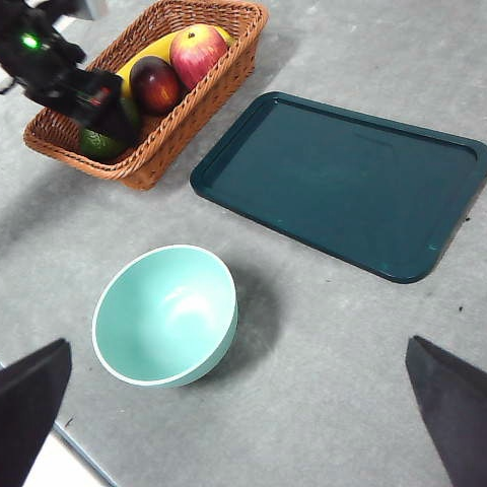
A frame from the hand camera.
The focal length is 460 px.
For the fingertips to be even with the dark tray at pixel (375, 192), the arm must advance 31.5 cm.
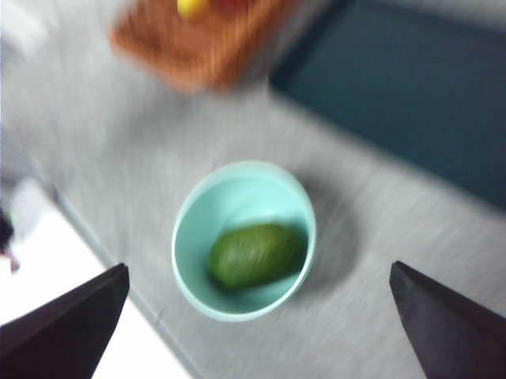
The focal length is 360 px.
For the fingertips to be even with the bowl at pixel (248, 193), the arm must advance 18.2 cm.
